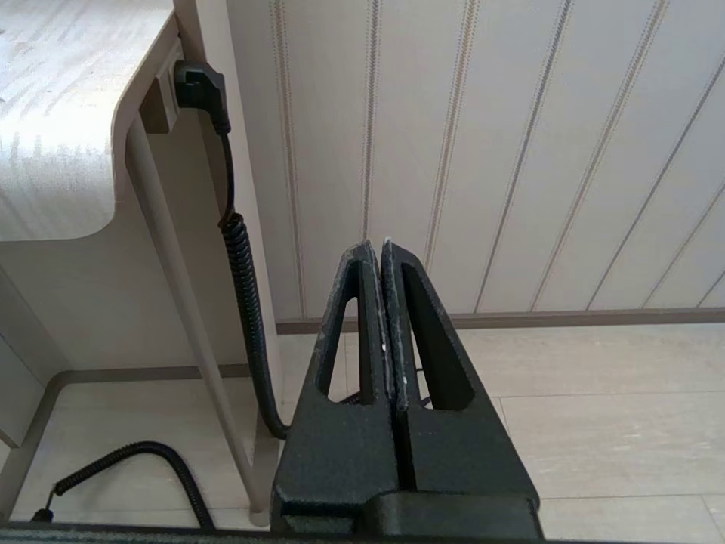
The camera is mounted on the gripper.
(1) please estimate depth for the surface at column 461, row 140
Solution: 0.820 metres
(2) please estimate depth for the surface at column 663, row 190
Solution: 0.917 metres
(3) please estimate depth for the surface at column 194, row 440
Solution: 0.986 metres
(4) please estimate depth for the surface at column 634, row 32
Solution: 0.693 metres
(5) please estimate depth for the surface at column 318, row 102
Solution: 0.751 metres
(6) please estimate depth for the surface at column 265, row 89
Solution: 0.728 metres
